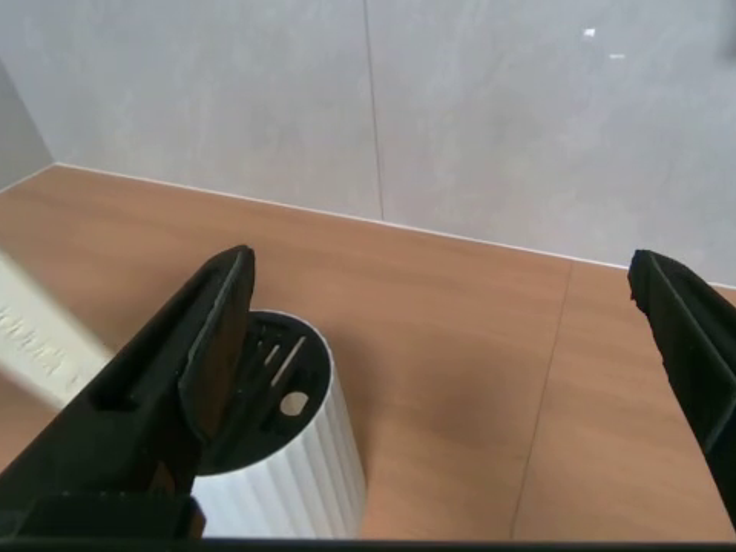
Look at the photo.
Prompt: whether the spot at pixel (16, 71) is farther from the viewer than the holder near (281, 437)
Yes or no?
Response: Yes

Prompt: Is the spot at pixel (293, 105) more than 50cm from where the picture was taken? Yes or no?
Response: Yes

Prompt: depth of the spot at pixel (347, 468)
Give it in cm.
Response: 40

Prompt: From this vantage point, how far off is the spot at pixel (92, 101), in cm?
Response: 96

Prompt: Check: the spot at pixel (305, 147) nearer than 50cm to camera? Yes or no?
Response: No

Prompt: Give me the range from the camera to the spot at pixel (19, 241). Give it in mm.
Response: 972

